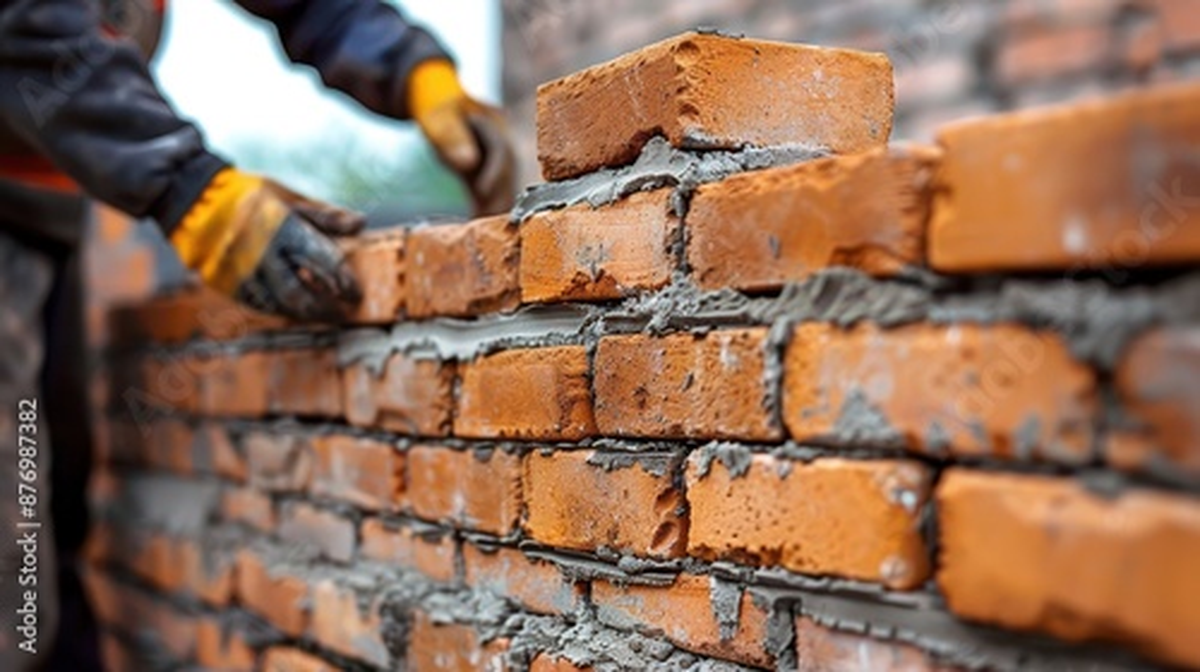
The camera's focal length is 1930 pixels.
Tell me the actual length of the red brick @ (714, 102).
0.22 meters.
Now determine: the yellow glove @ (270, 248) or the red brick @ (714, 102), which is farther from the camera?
My answer is the yellow glove.
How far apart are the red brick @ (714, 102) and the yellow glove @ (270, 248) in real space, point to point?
Somewhere around 0.42 meters.
